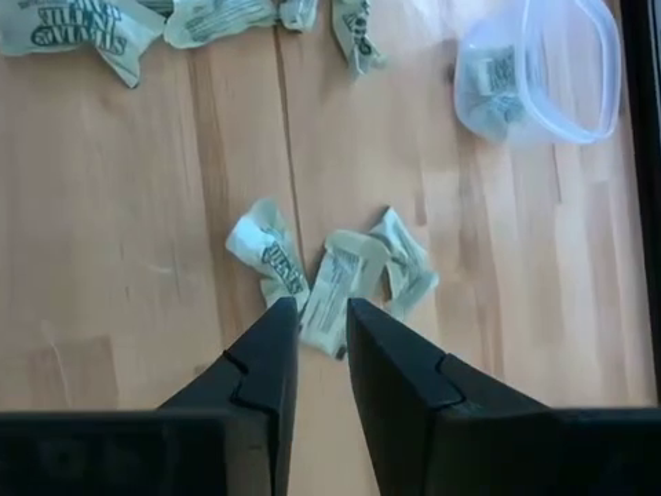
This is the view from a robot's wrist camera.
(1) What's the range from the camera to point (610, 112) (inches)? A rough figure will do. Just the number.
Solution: 11
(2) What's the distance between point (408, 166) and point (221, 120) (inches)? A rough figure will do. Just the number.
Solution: 4
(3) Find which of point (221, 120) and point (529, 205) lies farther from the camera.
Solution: point (529, 205)
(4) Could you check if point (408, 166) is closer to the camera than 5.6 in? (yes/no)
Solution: no
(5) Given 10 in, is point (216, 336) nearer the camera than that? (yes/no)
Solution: yes
